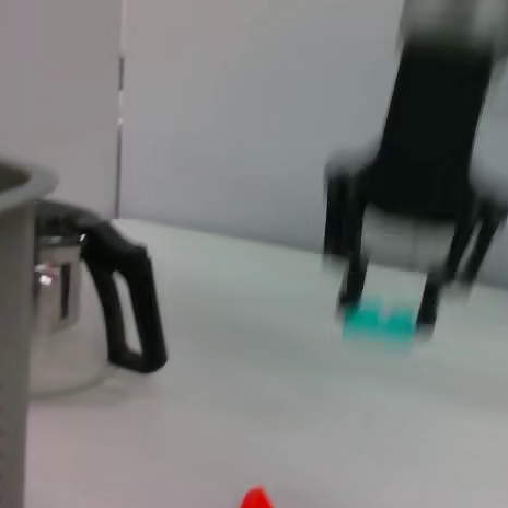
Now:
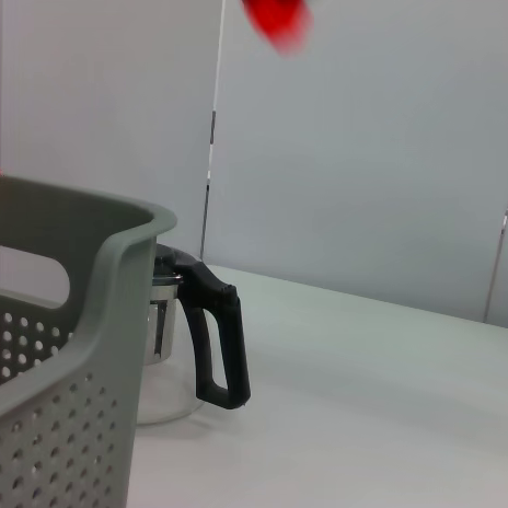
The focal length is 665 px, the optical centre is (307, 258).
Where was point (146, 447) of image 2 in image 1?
[55, 418]
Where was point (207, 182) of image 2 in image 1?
[118, 128]
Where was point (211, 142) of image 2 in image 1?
[120, 88]
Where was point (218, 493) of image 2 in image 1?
[133, 462]
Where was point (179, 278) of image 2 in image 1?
[82, 239]
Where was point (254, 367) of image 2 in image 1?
[174, 325]
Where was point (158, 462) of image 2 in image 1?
[68, 433]
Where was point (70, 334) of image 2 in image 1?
out of view
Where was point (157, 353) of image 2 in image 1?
[63, 318]
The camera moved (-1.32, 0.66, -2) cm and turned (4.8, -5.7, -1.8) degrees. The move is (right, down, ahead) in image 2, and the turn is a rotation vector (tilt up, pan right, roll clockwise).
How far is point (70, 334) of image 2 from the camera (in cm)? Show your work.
In image 1: out of view, so can't triangulate
Depth by eye ≈ 34.1 cm
